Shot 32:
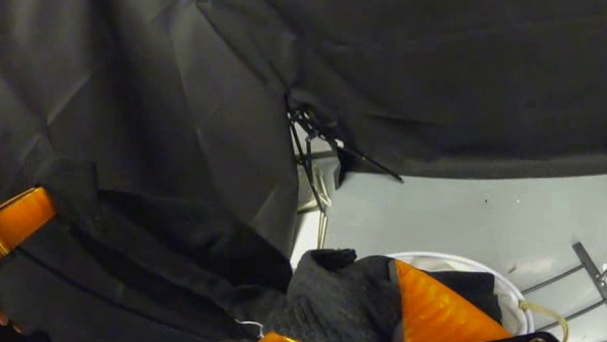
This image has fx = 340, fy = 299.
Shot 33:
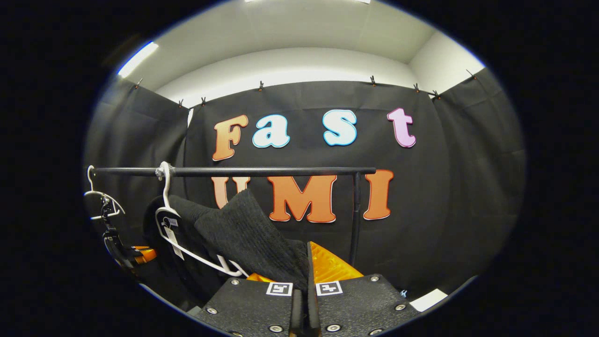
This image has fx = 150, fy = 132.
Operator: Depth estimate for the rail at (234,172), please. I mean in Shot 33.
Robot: ~23.8 centimeters.
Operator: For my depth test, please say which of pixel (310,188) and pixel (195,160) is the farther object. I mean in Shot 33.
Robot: Pixel (195,160).
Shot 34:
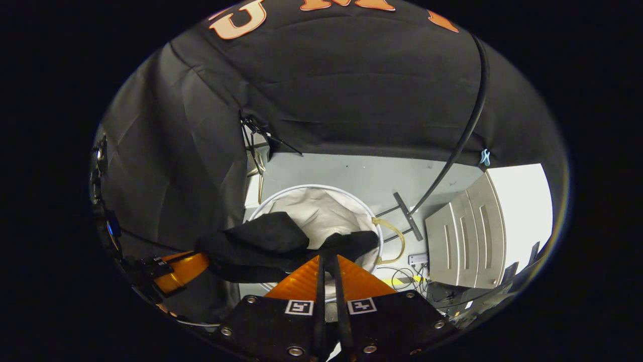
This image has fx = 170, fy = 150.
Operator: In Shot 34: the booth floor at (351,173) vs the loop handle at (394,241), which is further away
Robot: The booth floor.
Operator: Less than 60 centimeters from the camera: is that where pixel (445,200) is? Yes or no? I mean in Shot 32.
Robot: No.
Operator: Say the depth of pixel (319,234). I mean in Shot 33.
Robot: ~78.8 centimeters.
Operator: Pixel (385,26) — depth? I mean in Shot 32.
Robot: ~74.9 centimeters.
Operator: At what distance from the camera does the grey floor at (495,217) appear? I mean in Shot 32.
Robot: ~100.4 centimeters.
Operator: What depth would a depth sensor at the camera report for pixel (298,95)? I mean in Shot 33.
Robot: ~89.4 centimeters.
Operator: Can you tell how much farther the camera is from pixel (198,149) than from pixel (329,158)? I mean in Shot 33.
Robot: ~20.4 centimeters.
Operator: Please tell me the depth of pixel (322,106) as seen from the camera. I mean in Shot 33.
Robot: ~85.0 centimeters.
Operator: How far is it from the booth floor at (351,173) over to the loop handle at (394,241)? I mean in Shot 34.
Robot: ~57.6 centimeters.
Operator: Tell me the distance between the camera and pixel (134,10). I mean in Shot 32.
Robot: ~77.2 centimeters.
